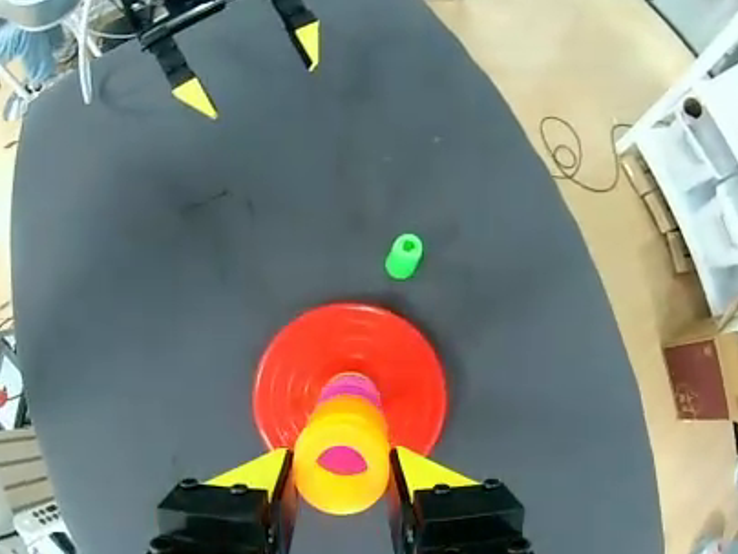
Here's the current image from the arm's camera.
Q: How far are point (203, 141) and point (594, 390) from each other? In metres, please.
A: 0.519
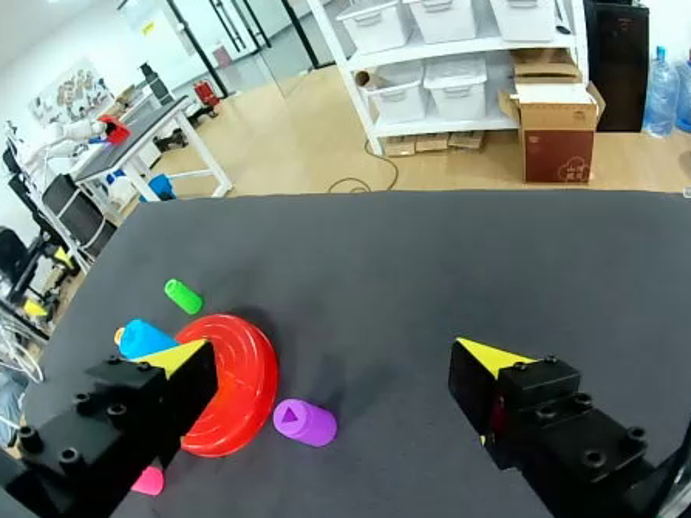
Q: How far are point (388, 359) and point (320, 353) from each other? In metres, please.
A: 0.071
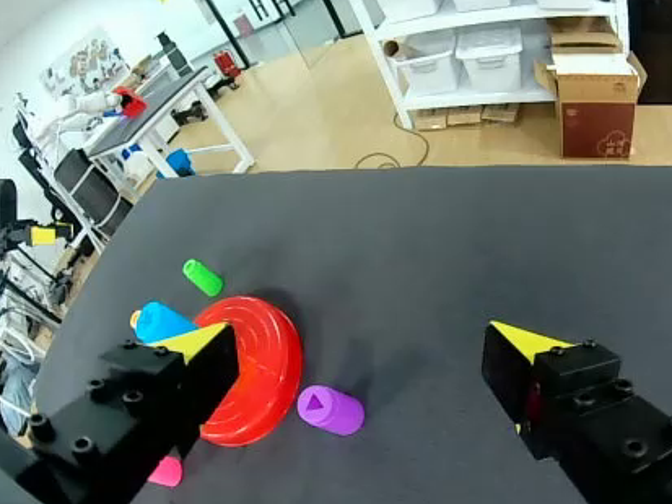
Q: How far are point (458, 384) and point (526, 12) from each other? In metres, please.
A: 1.348
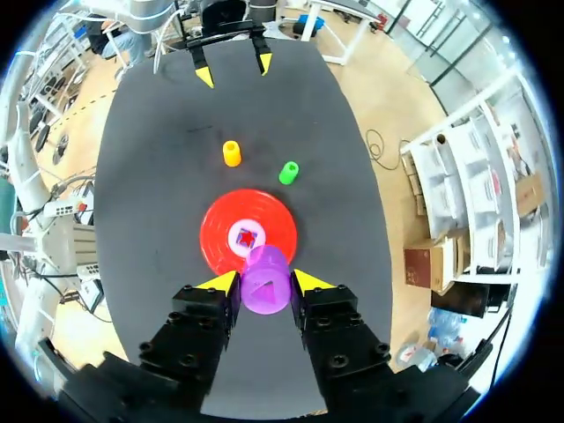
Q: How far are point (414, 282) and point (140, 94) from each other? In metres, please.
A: 1.851
